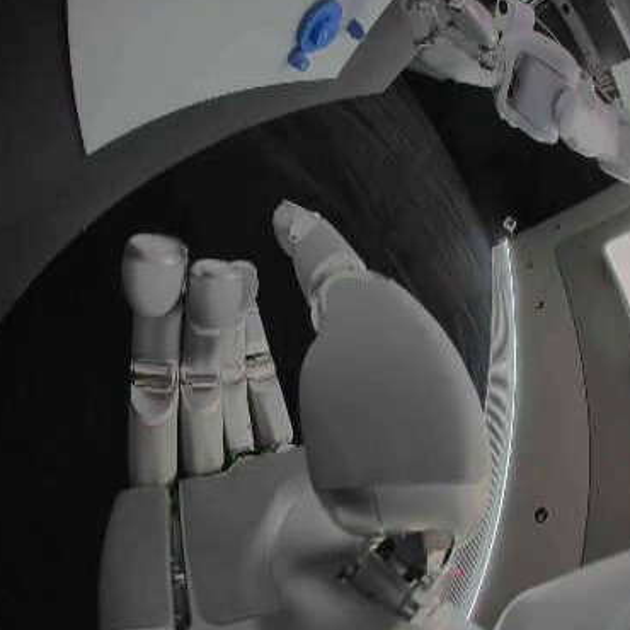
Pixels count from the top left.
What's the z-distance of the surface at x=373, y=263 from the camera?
0.998 metres
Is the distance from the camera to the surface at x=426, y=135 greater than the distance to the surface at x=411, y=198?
yes
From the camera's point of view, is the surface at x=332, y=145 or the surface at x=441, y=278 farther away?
the surface at x=441, y=278
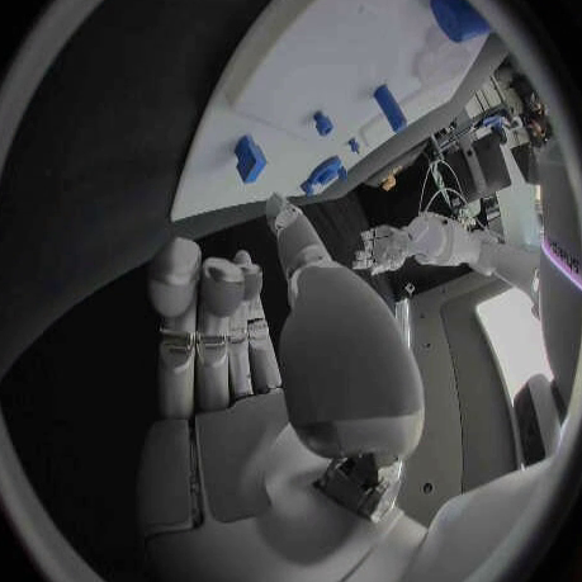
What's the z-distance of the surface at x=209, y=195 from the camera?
0.152 metres
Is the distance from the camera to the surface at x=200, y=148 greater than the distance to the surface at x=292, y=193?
no
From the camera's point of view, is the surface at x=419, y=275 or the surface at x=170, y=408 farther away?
the surface at x=419, y=275
